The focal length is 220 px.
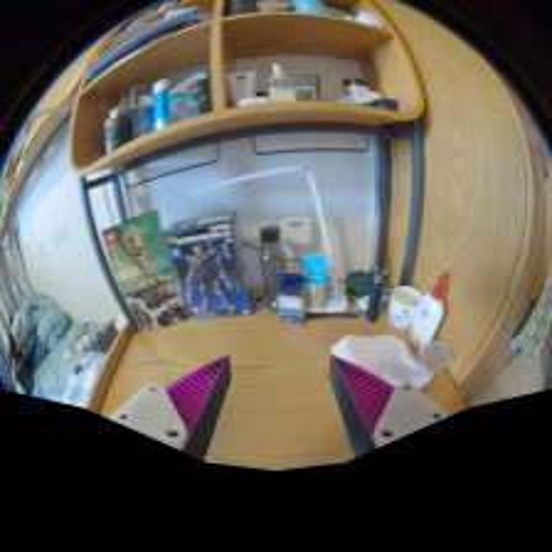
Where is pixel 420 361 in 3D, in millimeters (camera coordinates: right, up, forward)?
(353, -211, 410)

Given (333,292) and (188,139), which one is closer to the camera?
(188,139)

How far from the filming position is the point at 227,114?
288 millimetres

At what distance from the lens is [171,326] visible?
64.2cm

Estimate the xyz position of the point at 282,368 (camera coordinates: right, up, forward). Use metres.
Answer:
(0.013, -0.221, 0.479)

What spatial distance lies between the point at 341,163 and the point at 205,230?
1.503 ft

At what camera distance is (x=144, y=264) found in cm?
55.0

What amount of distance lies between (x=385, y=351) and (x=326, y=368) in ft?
0.511

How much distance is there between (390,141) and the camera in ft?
1.629

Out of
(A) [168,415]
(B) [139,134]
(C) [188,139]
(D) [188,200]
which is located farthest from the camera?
(D) [188,200]

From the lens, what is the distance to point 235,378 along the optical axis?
46.5cm

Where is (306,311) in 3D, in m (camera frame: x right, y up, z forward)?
(0.089, -0.107, 0.628)

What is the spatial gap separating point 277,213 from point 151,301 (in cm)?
49.5

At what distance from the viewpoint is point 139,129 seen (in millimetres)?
324

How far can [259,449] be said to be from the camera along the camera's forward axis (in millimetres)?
306

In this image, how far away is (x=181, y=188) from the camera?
0.611 metres

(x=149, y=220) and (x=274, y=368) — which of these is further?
(x=149, y=220)

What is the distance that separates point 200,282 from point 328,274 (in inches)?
15.09

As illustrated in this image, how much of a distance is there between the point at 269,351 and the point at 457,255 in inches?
20.10

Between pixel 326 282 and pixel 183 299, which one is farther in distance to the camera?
pixel 183 299

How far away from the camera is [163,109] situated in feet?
0.939

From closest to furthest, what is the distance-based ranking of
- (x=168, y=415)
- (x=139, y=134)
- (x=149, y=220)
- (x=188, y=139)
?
(x=168, y=415)
(x=139, y=134)
(x=188, y=139)
(x=149, y=220)

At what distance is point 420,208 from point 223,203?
0.579 meters
